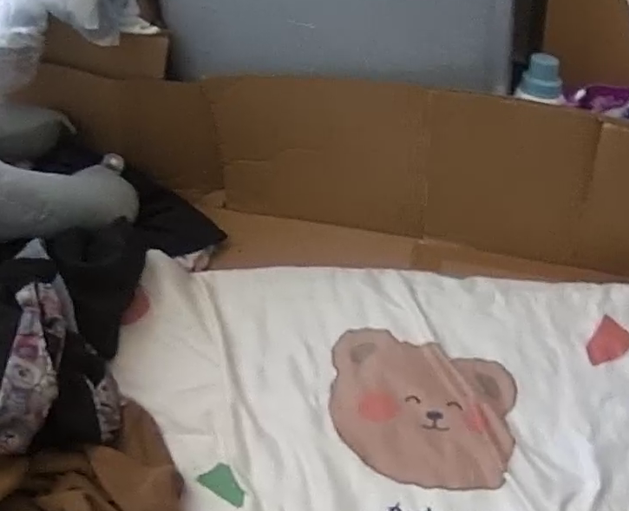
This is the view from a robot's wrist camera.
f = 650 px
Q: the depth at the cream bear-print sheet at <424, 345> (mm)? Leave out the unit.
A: 688
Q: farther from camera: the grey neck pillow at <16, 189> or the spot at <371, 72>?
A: spot at <371, 72>
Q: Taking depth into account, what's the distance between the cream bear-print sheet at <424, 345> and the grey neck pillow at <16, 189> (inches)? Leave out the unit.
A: 19.5
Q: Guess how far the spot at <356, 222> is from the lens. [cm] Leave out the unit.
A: 90.3
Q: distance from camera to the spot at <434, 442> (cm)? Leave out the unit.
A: 59.2
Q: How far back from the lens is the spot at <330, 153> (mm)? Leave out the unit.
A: 856
